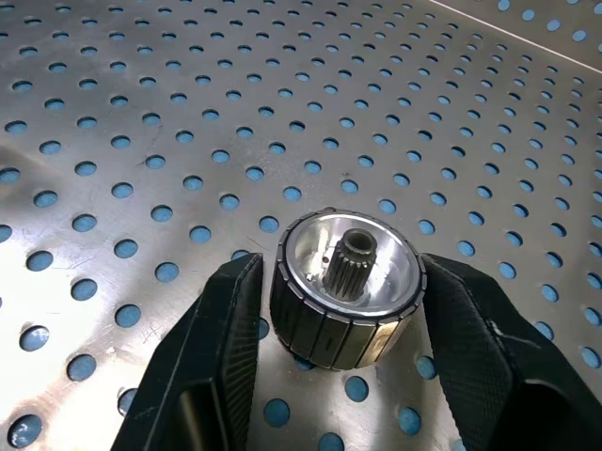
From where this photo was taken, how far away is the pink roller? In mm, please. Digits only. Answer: Not found
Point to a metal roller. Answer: (x=344, y=287)
